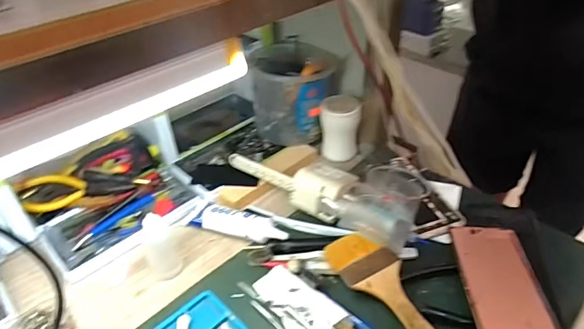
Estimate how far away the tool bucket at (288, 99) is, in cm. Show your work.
Edges: (294, 40), (294, 145)
Physical span: about 15.5 cm
Span in pixels = 145 - 40 = 105 px
Focal length: about 420 px
Distance from the camera = focal length * physical span / span in pixels = 420 * 15.5 / 105 = 62.0 cm
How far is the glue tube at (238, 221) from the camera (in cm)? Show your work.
Edges: (197, 213), (288, 236)
Physical span: about 11.3 cm
Span in pixels = sqrt((288 - 197)^2 + (236 - 213)^2) = 94 px
Distance from the camera = focal length * physical span / span in pixels = 420 * 11.3 / 94 = 50.5 cm
